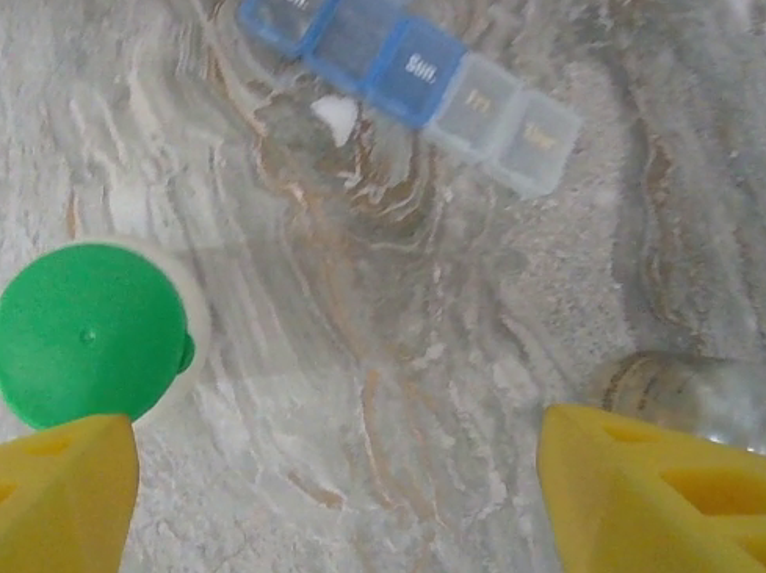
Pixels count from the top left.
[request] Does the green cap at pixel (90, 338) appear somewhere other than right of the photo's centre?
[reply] yes
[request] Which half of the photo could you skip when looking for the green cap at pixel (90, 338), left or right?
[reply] right
